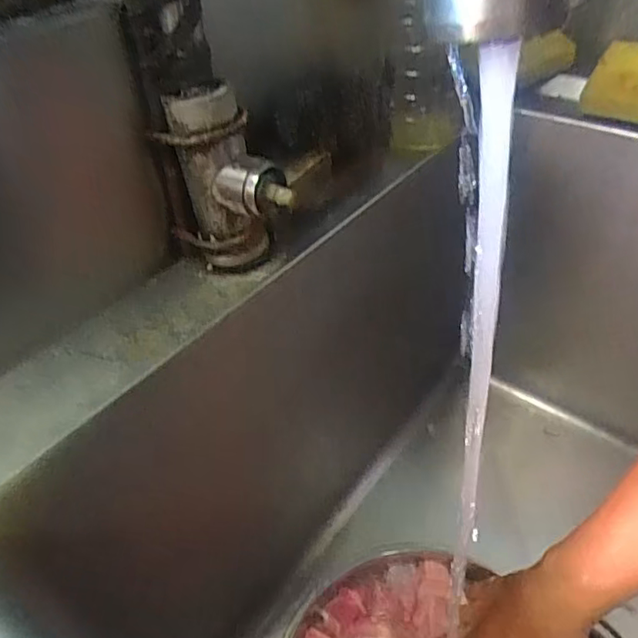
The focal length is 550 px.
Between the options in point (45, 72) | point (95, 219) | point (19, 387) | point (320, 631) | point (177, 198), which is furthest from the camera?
point (95, 219)

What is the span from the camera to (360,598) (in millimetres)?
533

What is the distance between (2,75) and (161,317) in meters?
0.245

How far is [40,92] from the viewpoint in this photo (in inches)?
17.50

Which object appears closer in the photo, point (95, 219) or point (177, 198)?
point (177, 198)

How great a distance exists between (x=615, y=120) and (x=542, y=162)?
8.1cm

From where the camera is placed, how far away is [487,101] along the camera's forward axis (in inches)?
7.71

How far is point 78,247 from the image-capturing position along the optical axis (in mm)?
598

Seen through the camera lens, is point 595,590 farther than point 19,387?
Yes

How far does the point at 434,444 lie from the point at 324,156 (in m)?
0.485

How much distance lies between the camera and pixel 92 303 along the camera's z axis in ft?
2.160

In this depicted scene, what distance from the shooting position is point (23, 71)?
42.7 cm

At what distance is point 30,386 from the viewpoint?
0.334m

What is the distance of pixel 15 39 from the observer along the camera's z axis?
400 millimetres

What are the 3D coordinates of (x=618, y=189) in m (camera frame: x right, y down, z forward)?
(0.314, -0.136, 0.576)

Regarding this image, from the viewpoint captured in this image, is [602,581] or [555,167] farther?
[555,167]

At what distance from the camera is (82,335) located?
361mm

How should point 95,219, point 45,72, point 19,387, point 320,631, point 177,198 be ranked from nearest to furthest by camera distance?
point 19,387 < point 177,198 < point 45,72 < point 320,631 < point 95,219

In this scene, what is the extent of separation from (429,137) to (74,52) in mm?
311

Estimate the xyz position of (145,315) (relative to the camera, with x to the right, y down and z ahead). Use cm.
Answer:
(-11.8, -0.2, 37.4)

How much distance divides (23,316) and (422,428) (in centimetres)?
52.8

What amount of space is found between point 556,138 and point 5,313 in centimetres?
63.6

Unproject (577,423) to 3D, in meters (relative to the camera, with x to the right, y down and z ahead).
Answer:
(0.361, 0.146, 0.766)
